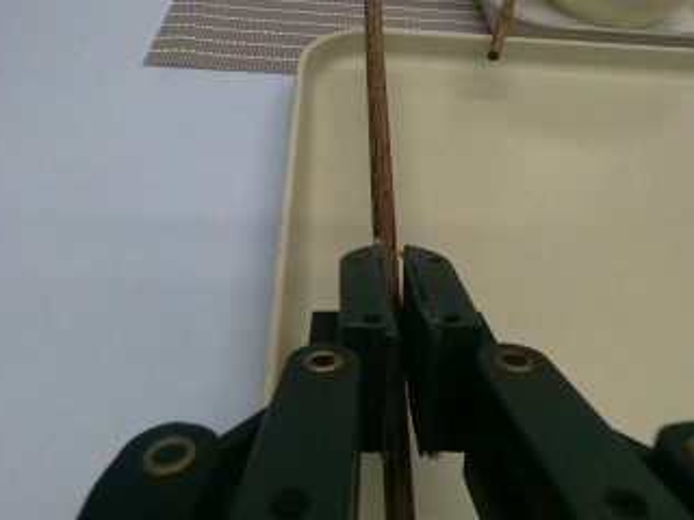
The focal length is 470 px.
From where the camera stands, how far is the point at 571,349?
0.427ft

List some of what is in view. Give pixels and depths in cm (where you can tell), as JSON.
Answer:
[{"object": "chopstick", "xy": [380, 152]}, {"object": "tray", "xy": [586, 217], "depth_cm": 16.4}]

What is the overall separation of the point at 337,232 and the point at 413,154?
5.0 centimetres

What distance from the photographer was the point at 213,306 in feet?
0.436

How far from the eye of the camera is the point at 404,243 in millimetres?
148

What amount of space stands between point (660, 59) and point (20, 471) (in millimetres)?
293

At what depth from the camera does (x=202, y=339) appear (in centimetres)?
12.6

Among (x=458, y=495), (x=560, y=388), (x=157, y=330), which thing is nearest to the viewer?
(x=560, y=388)

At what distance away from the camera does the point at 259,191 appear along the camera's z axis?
0.163 metres

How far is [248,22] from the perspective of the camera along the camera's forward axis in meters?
0.238

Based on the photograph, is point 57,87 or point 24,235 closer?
point 24,235

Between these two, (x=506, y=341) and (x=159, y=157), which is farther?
(x=159, y=157)

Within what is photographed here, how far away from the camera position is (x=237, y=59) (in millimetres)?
215

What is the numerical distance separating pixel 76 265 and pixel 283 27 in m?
0.164

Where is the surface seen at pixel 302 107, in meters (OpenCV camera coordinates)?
(-0.017, -0.058, 0.177)

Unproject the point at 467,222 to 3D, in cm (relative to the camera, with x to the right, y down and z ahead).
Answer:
(4.0, -1.3, 15.8)

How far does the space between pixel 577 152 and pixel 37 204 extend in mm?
198

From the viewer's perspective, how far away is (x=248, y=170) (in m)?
0.170
